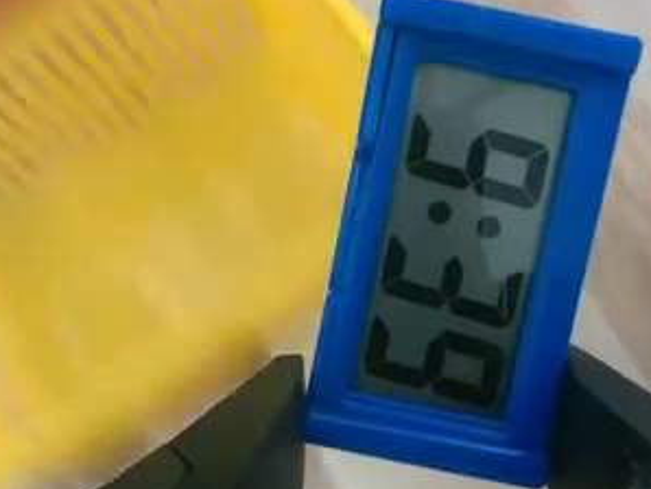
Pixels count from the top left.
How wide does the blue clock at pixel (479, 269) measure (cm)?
Somewhere near 3.4 centimeters.

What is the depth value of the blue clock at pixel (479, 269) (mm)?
It's about 98 millimeters away.

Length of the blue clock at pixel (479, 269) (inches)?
close to 2.4 inches

